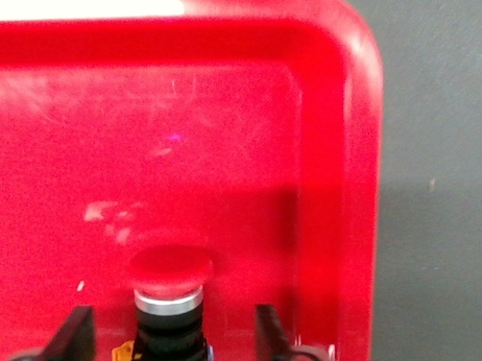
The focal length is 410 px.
Pointing the fingers straight at the red tray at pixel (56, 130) calls for a shift of 52 mm left and 86 mm up.
In the gripper's forward direction, the gap from the tips to the red tray measures 19 mm.
